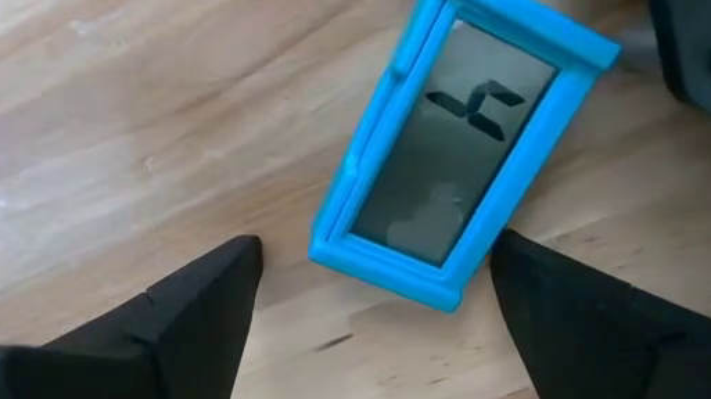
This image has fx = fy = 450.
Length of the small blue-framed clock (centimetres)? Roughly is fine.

6 centimetres.

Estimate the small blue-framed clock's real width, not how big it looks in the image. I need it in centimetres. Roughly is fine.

4 centimetres.

